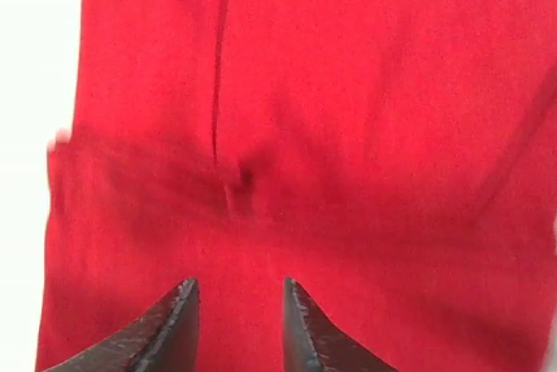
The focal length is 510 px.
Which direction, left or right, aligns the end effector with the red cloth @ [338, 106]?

right

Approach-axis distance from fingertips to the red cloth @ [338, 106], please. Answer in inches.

3.9

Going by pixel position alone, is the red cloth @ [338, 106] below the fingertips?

no

